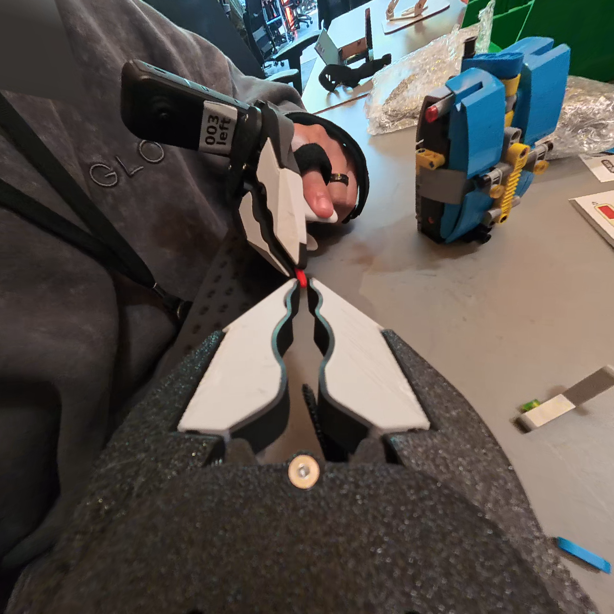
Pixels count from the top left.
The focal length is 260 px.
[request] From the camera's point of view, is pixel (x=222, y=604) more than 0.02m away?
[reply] Yep.
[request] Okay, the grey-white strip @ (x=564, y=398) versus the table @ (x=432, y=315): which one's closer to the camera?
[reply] The grey-white strip.
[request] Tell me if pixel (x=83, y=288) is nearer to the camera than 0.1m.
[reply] Nope.
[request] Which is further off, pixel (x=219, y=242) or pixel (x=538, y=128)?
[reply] Pixel (x=219, y=242).
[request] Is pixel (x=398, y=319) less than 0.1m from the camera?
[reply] Nope.
